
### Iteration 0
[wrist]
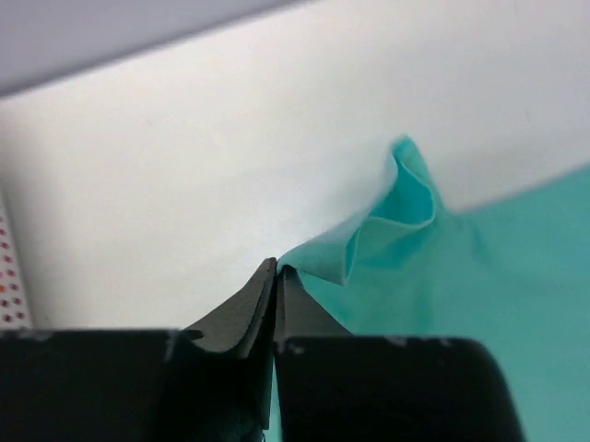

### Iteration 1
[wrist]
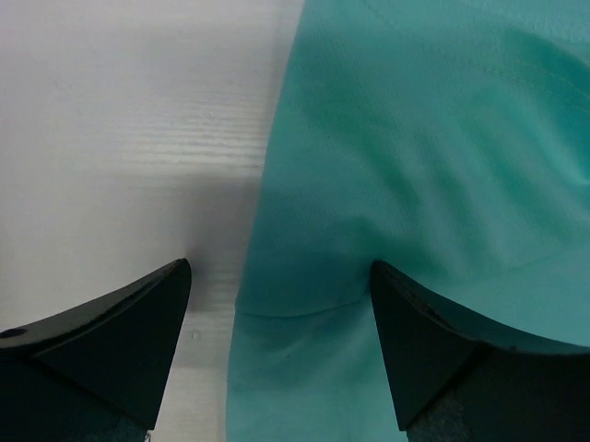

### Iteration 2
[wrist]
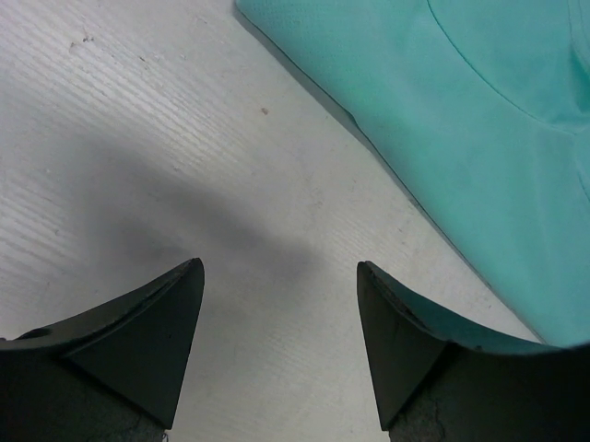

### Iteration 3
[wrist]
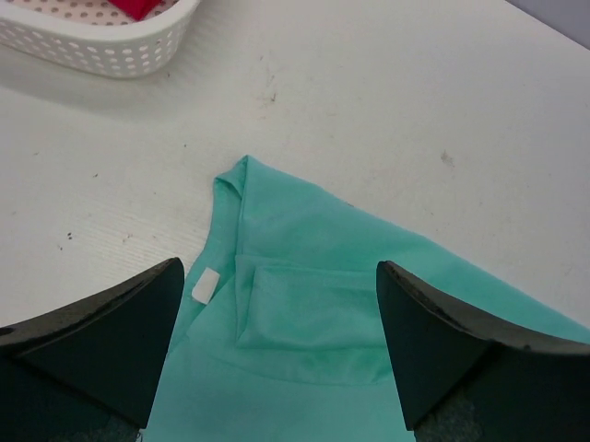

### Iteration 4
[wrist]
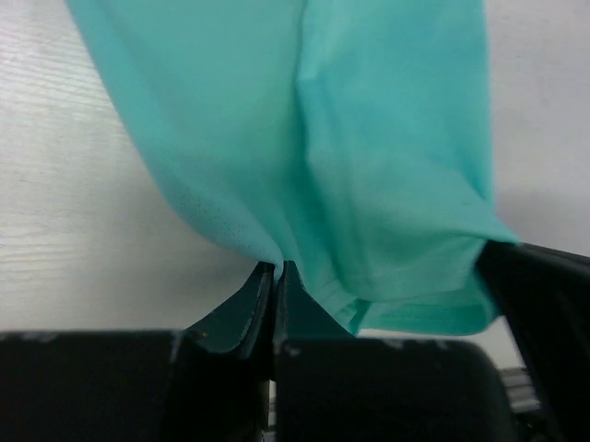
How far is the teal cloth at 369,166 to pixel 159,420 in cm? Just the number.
15.6

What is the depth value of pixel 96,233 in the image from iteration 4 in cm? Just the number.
17.9

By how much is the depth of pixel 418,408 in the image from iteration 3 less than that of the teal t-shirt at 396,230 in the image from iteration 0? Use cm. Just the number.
12.1

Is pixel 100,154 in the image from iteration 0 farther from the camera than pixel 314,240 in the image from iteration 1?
Yes

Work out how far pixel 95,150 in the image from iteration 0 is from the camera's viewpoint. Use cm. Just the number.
28.0

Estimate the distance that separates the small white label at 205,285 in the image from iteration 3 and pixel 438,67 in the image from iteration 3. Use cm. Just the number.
34.7

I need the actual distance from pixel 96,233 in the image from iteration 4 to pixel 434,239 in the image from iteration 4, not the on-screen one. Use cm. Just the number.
16.4

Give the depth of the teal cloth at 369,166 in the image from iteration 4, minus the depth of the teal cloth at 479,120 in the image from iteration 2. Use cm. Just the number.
-4.1

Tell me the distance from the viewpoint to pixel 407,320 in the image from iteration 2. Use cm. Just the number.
8.5

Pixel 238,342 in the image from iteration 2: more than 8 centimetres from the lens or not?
Yes

